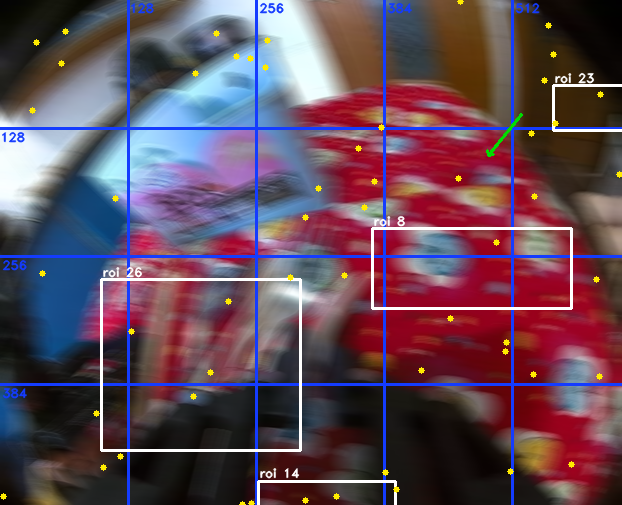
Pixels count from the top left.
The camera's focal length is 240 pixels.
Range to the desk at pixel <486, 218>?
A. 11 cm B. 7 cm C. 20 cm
A.
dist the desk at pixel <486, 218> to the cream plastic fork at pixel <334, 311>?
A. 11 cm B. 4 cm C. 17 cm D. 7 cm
A.
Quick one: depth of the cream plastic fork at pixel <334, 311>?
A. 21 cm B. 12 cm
B.
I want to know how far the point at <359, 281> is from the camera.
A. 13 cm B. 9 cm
A.
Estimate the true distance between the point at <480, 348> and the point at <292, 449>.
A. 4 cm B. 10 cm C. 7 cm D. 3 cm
B.
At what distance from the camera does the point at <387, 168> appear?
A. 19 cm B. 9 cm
A.
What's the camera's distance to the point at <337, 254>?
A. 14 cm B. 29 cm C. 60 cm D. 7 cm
A.
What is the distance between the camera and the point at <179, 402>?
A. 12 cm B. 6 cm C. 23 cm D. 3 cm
B.
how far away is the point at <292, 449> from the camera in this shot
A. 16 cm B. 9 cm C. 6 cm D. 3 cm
B.
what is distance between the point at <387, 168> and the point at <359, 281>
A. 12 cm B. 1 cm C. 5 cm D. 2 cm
A.
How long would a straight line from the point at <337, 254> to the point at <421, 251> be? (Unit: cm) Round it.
5 cm
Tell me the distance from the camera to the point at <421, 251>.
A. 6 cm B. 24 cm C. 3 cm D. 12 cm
D.
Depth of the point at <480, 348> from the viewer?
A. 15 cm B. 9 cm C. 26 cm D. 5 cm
B.
